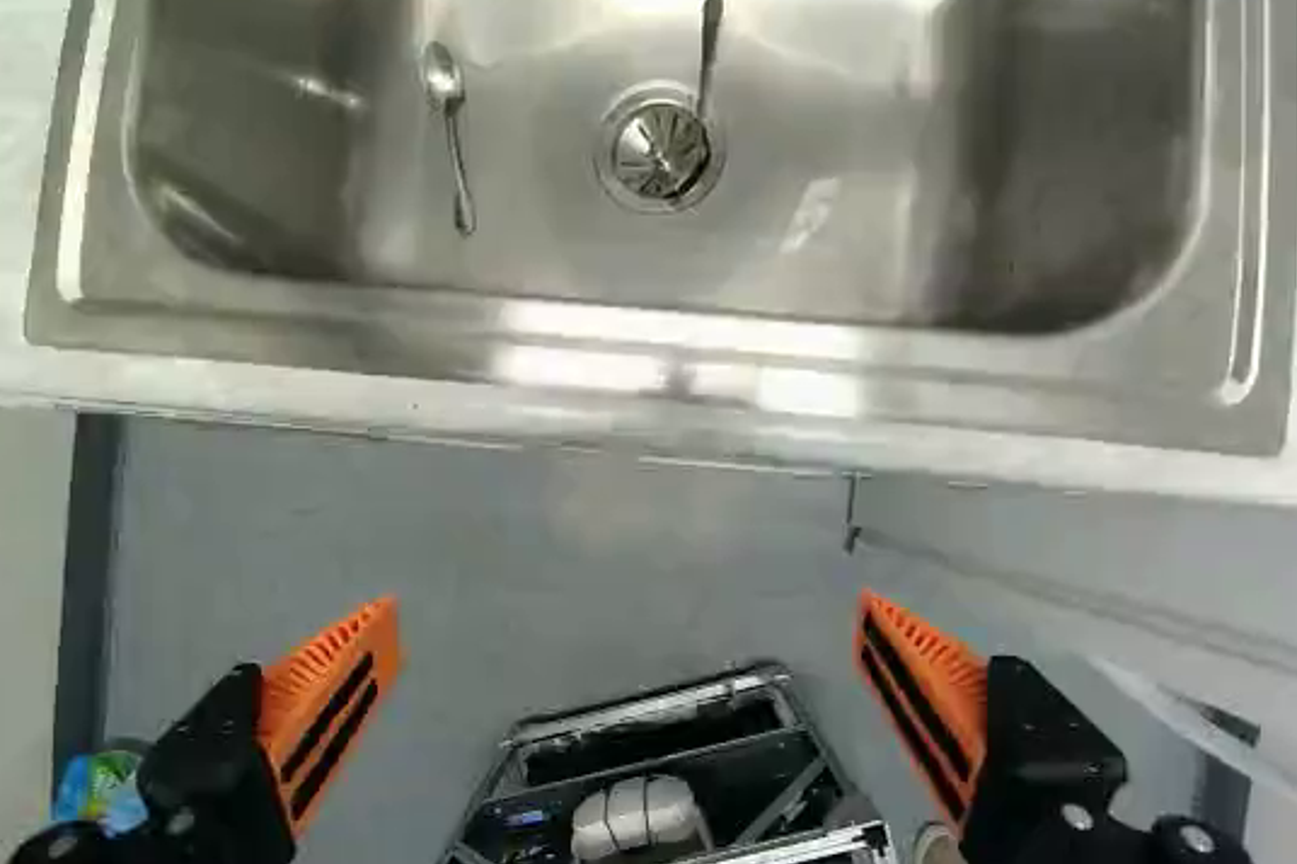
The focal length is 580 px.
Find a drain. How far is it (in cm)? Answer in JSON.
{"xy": [656, 160], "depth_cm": 48.2}
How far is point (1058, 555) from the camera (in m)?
0.51
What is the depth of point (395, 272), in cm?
48.9
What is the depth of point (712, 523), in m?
1.11
